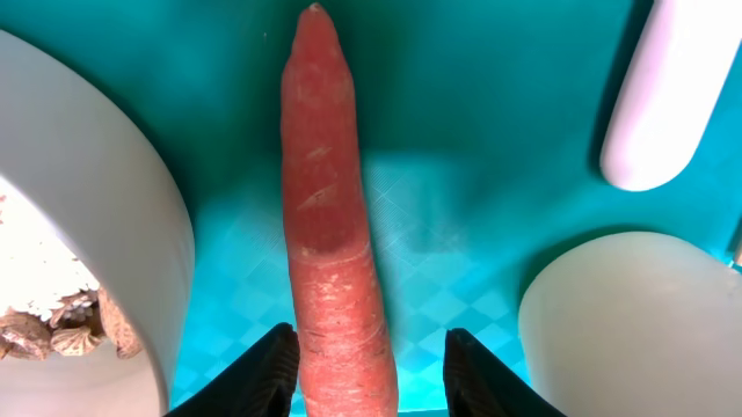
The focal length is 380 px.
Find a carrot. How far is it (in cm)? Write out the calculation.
Pixel: (331, 209)
Edge pixels: (284, 217), (366, 209)
Span in the image = √((366 − 284)² + (217 − 209)²) = 82 px
Actual span ≈ 1.9 cm
Distance = focal length × actual span ÷ span in the image = 380 × 1.9 ÷ 82 = 8.8 cm
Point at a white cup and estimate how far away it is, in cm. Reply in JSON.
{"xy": [632, 324], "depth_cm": 9.0}
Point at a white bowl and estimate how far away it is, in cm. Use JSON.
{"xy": [128, 198], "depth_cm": 7.2}
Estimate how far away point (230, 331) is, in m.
0.129
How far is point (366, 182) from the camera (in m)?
0.100
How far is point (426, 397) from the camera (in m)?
0.152
